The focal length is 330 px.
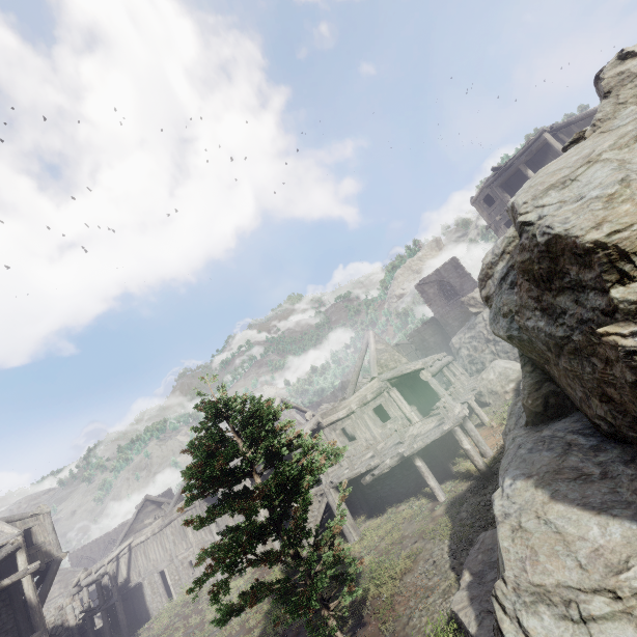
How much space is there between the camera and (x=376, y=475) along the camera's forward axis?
50.3 feet

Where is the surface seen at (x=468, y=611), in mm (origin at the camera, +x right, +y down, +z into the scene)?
(2830, 5545, 6390)

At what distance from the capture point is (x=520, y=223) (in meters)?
4.01

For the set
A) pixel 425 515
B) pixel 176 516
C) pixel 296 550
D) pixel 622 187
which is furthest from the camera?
pixel 176 516

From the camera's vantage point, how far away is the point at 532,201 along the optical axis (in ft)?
12.9

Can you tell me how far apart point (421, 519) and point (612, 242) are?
1397 cm

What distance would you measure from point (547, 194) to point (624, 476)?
3.45 metres

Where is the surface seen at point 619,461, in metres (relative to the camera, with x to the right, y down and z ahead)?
(3.72, 1.77, 4.19)

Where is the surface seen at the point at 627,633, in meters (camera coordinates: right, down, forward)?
(2.92, 2.98, 3.22)

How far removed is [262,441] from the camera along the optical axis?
29.8ft

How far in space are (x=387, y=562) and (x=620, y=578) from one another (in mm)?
9540

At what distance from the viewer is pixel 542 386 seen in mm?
6014

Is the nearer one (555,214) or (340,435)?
(555,214)

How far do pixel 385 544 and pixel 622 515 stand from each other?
12116mm

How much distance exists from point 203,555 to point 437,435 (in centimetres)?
979

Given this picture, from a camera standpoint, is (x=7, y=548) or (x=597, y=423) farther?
(x=7, y=548)

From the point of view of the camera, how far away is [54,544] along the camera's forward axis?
18756 mm

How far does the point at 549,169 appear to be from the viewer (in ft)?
13.8

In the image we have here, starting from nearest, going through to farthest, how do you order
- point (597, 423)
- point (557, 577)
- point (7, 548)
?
1. point (557, 577)
2. point (597, 423)
3. point (7, 548)

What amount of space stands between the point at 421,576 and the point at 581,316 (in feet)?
33.8

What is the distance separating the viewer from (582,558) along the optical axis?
3.75 m

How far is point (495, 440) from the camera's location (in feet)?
54.8

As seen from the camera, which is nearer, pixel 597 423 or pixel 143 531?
pixel 597 423
